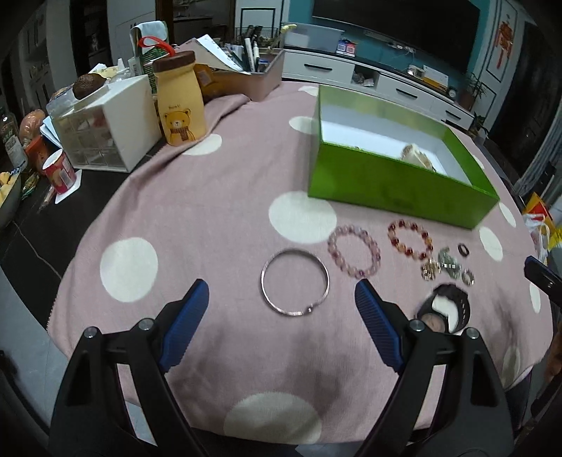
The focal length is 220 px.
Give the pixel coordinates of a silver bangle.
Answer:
[295, 283]

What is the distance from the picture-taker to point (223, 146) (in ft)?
0.95

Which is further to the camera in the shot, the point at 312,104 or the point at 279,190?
the point at 312,104

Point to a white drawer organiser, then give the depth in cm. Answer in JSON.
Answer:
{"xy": [112, 127], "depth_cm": 19.2}

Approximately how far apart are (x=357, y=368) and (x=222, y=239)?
169mm

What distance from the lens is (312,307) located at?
16.8cm

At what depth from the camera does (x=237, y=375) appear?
0.13 metres

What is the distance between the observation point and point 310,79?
154.9 centimetres

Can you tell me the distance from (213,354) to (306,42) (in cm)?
197.5

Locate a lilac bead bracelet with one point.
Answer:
(354, 256)

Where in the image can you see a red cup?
(60,172)

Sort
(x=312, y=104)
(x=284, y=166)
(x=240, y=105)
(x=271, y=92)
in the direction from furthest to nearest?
(x=271, y=92)
(x=312, y=104)
(x=240, y=105)
(x=284, y=166)

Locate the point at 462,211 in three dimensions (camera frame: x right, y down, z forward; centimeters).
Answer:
(24.5, -1.5, 21.4)

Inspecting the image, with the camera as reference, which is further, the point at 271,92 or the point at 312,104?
the point at 271,92

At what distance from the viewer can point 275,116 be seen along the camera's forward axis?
1.189 feet

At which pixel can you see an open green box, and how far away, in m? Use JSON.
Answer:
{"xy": [393, 186], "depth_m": 0.210}

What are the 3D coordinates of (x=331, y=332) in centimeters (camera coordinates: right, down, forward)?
(4.1, 8.9, 15.7)

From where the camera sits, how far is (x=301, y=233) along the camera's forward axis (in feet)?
0.70

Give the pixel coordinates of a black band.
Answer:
(450, 309)

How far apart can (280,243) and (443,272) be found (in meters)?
0.19

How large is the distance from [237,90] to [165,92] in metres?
0.20

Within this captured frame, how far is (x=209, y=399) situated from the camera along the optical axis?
0.11 m

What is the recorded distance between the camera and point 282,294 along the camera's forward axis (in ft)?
0.57
